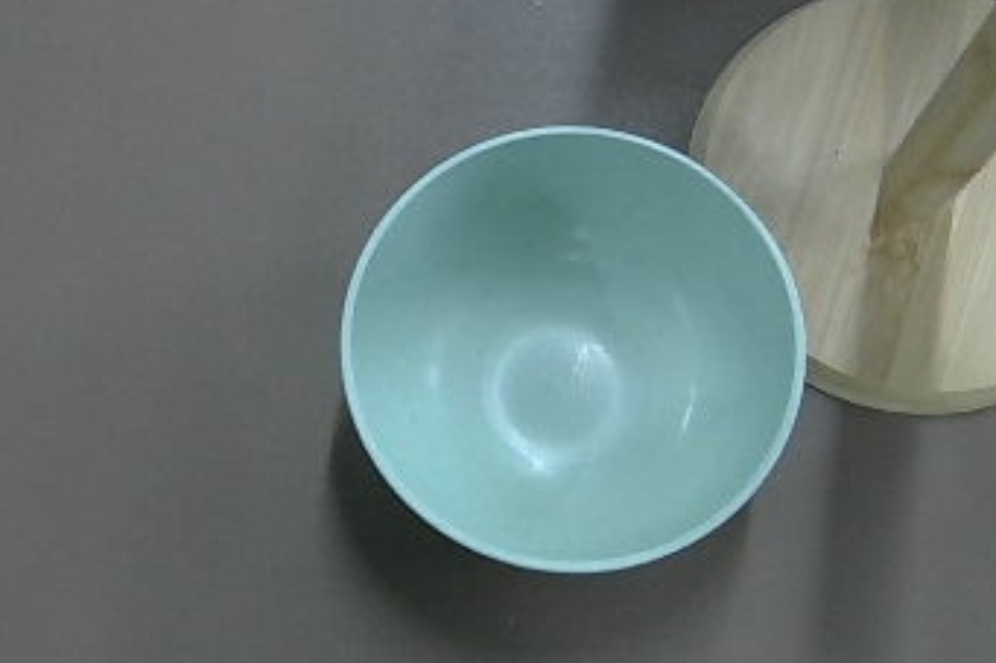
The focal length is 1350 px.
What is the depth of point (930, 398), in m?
0.434
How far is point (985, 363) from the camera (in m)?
0.434
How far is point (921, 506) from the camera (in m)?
0.433
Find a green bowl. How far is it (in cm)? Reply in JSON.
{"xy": [573, 316], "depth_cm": 44.1}
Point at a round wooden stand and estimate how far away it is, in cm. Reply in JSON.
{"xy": [962, 325], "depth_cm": 43.7}
